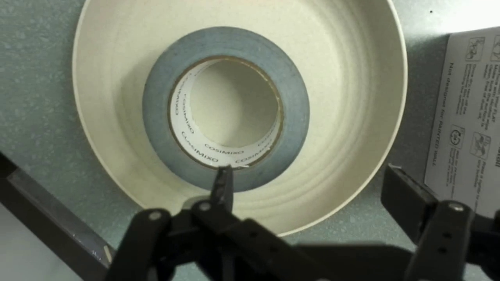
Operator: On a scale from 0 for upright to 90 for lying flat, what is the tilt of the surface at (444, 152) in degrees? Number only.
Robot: 1
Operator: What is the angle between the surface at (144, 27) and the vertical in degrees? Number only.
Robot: 73
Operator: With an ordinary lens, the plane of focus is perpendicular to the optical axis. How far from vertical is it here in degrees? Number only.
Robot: 74
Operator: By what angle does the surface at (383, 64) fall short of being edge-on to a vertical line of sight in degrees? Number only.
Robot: 38
